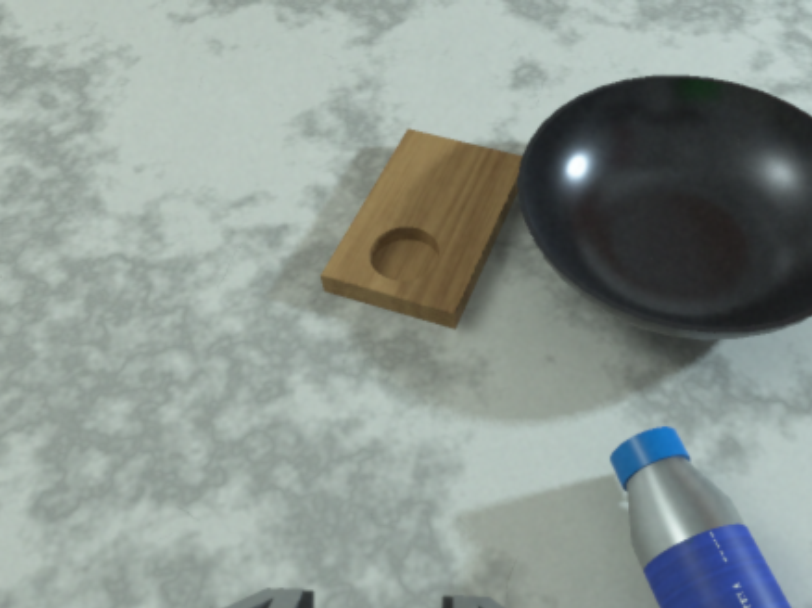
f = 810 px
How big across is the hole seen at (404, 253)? Approx. 3.6 centimetres.
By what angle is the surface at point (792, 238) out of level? Approx. 32°.
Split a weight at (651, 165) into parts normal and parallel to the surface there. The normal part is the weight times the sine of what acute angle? Approx. 61°.
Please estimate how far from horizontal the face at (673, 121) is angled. Approx. 48°.
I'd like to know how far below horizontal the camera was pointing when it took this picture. Approx. 53°.
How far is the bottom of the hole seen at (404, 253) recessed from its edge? Approx. 1.0 centimetres.
